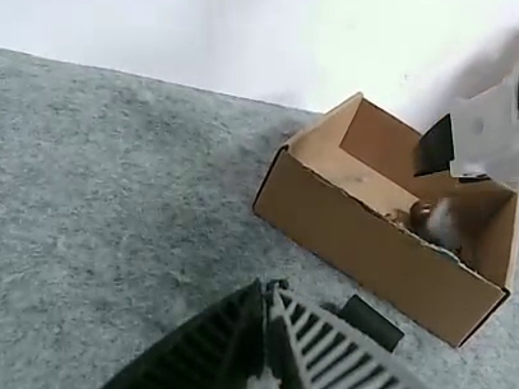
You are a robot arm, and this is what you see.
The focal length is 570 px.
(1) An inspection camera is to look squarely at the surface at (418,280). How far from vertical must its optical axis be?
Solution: 87°.
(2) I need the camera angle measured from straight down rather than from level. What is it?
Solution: 58°.
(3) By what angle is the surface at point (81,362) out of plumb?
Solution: 90°.
